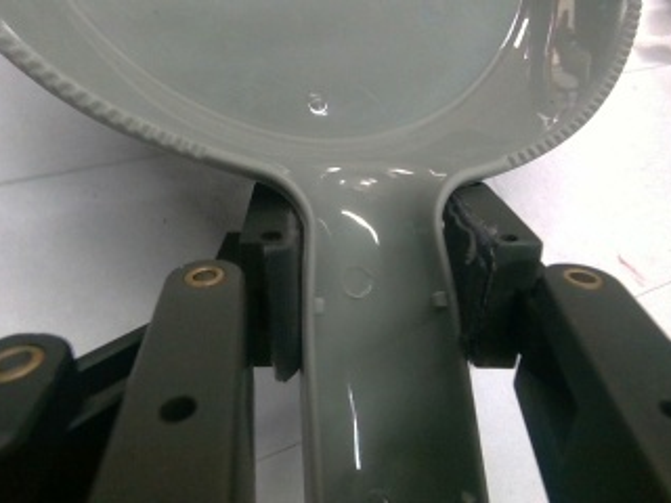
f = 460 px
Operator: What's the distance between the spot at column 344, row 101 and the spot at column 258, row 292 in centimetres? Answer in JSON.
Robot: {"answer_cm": 6}
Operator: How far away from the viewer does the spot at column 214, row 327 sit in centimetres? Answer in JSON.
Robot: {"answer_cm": 7}
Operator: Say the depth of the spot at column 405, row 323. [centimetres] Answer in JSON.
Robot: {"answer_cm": 9}
